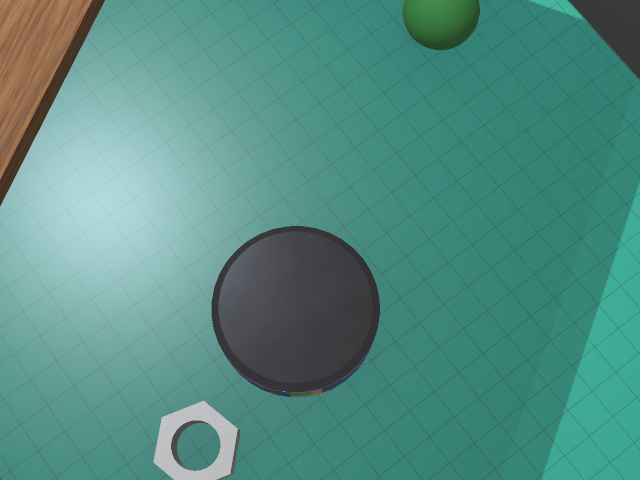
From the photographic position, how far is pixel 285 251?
0.477m

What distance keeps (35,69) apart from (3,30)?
1.21 inches

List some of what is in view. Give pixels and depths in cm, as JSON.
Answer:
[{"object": "can", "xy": [295, 311], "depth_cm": 47.0}]

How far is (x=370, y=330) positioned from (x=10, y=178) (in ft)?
0.710

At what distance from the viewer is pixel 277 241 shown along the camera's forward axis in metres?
0.479

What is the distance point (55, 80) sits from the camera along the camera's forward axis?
0.527 m

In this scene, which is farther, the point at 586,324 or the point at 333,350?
the point at 586,324

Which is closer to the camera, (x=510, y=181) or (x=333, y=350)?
(x=333, y=350)

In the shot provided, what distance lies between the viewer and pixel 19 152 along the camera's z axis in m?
0.517

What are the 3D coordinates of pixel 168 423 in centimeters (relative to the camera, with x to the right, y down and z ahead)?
(-7.5, 9.1, 47.0)

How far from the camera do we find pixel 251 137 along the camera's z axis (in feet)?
1.739

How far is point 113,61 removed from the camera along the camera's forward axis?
0.541 meters

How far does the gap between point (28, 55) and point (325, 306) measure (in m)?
0.221

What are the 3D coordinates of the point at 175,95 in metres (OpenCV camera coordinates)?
(-0.082, -0.082, 0.536)

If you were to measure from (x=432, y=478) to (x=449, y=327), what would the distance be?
0.079 meters

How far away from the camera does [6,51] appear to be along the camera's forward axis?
52.6 centimetres

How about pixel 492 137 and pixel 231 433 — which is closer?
pixel 231 433

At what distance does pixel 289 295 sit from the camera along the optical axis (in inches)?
18.57
